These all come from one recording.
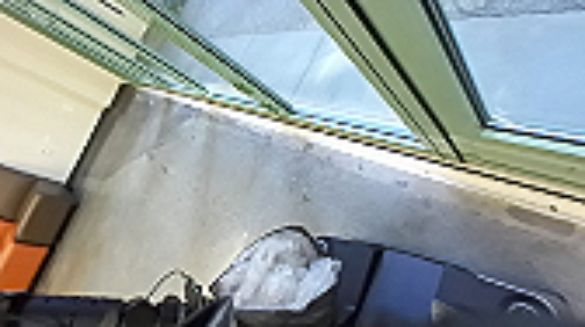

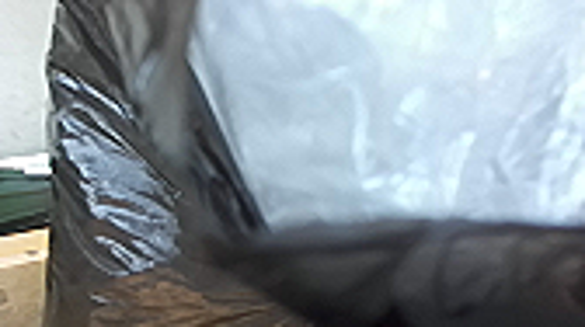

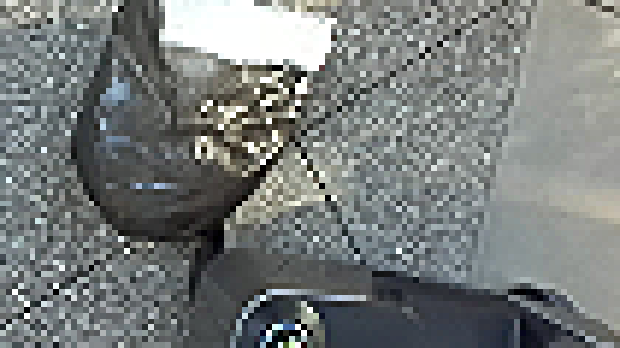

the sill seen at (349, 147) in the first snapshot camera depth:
1.5 m
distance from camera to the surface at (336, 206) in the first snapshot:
1.4 m
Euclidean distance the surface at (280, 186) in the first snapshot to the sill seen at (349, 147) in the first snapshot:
0.4 m
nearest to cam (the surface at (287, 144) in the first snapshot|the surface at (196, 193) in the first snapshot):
the surface at (287, 144) in the first snapshot
